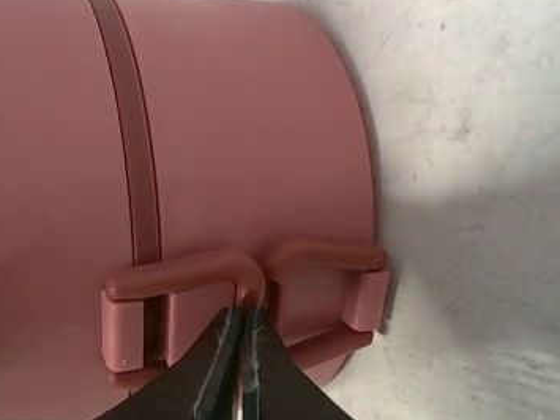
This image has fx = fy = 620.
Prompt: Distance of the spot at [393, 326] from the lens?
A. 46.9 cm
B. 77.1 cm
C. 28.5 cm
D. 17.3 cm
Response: D.

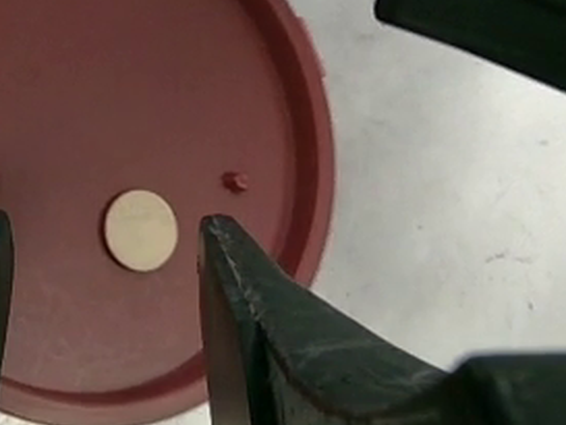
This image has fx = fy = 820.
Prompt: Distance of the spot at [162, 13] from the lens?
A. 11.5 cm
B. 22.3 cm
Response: B.

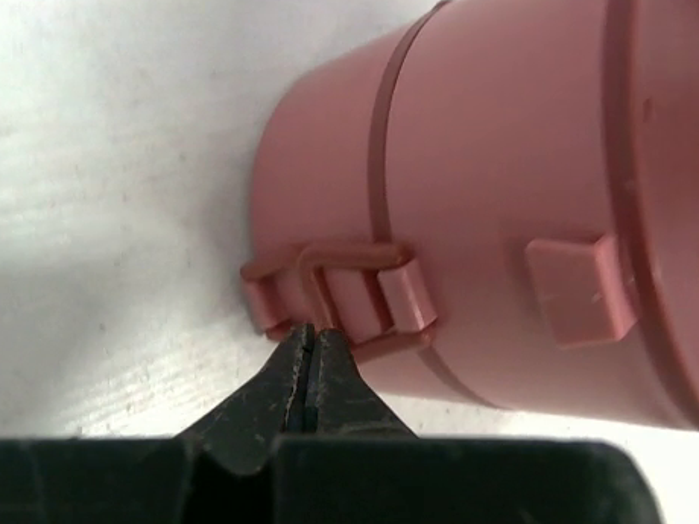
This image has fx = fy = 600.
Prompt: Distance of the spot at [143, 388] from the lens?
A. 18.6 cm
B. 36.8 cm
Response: A.

